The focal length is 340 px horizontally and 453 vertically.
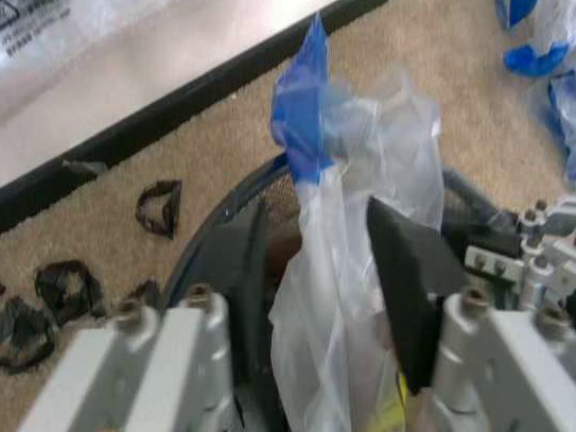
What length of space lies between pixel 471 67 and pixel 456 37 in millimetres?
58

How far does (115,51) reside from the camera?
0.35 meters

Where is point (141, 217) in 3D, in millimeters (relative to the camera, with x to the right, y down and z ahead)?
(-186, 1, 439)

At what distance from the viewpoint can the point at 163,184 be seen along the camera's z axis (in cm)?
46.4

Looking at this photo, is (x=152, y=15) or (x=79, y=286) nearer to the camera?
(x=152, y=15)

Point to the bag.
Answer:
(344, 287)

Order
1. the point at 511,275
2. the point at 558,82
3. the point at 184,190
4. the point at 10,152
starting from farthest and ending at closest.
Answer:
1. the point at 558,82
2. the point at 184,190
3. the point at 10,152
4. the point at 511,275

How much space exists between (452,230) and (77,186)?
16.60 inches

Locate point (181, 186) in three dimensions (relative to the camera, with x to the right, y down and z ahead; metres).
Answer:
(-0.144, -0.030, 0.470)

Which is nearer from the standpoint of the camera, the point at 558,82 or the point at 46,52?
the point at 46,52

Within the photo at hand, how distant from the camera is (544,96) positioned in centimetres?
65.2

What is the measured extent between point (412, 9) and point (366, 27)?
4.72 inches

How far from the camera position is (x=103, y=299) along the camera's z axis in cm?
40.2

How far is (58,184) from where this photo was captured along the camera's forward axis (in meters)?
0.40

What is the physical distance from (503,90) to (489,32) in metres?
0.12

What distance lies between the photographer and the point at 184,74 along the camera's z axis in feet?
1.46

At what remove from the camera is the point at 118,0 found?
0.27 metres

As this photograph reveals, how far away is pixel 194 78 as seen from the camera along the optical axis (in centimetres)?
46.2
